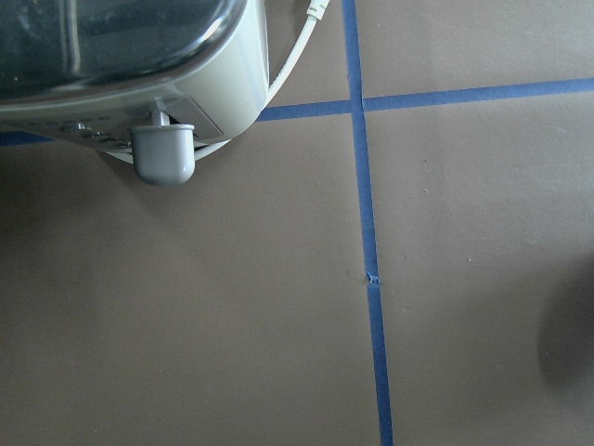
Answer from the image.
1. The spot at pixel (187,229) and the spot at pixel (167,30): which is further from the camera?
Depth comparison of the spot at pixel (187,229) and the spot at pixel (167,30): the farther is the spot at pixel (187,229).
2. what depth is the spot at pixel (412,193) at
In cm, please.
The estimated depth of the spot at pixel (412,193) from the camera is 33.6 centimetres.
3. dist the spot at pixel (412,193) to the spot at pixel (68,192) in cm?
In the real scene, the spot at pixel (412,193) and the spot at pixel (68,192) are separated by 26.3 centimetres, point to point.
